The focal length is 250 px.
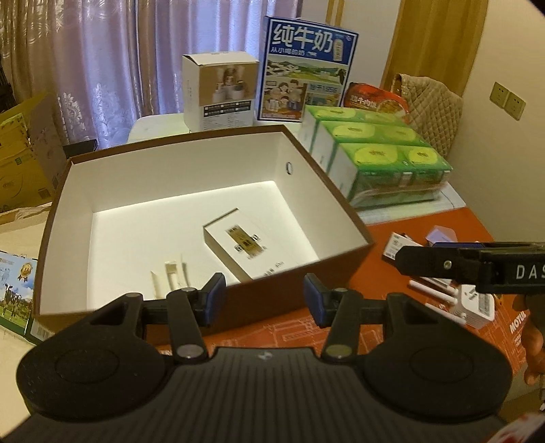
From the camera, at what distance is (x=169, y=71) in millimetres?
1193

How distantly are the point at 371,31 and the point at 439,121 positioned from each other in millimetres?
437

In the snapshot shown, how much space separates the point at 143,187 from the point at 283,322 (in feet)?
0.97

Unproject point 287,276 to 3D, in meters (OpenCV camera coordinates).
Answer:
(0.020, 0.052, 0.215)

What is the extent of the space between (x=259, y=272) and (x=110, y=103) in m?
1.52

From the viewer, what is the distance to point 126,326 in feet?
0.22

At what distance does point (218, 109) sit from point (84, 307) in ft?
1.46

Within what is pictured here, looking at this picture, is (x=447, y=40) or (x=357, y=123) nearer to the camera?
(x=357, y=123)

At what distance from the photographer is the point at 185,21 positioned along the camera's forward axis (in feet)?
3.35

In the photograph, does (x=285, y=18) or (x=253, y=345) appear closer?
(x=253, y=345)

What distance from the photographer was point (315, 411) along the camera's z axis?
40 mm

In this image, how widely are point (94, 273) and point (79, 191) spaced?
130 mm

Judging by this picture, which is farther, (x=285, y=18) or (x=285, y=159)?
(x=285, y=18)

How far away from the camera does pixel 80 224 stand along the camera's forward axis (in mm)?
305

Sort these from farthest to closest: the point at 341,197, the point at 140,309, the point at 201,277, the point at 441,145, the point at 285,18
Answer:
the point at 441,145, the point at 285,18, the point at 201,277, the point at 341,197, the point at 140,309

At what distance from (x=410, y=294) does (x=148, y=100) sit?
148.4 centimetres

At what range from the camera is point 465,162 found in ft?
2.83

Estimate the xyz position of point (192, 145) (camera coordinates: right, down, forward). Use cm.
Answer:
(-10.8, -10.5, 35.8)

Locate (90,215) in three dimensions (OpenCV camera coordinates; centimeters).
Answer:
(-29.2, -0.1, 35.2)

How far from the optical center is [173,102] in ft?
4.39

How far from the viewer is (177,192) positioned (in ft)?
1.36

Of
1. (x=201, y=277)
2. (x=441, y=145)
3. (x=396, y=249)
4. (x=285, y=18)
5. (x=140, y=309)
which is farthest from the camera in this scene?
(x=441, y=145)

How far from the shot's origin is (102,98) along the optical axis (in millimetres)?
1186
